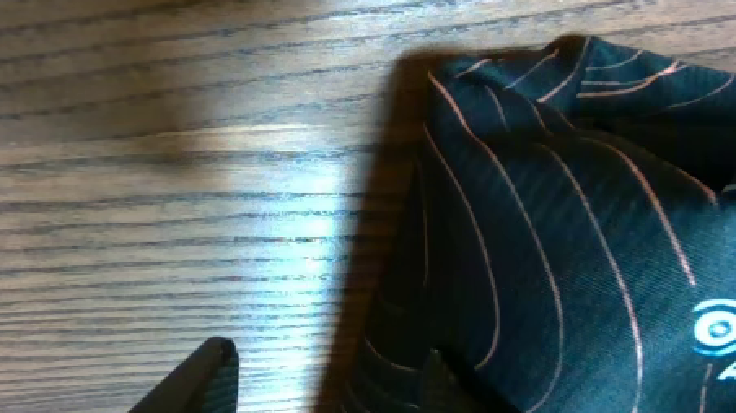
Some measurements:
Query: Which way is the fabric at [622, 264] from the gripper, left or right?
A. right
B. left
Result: A
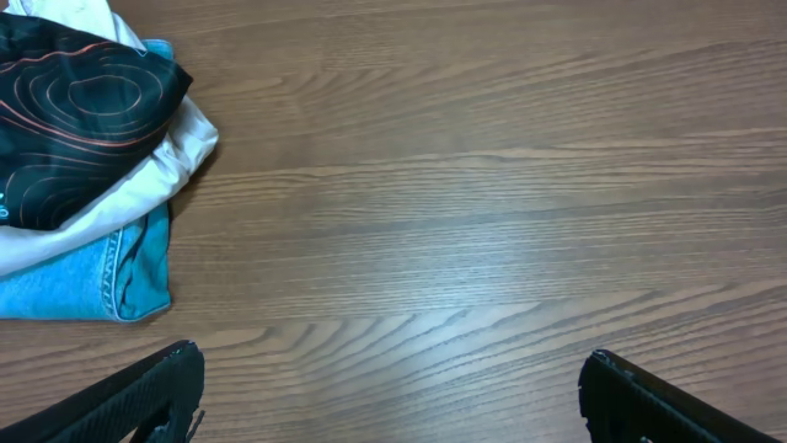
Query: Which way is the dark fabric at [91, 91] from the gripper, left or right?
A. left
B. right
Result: A
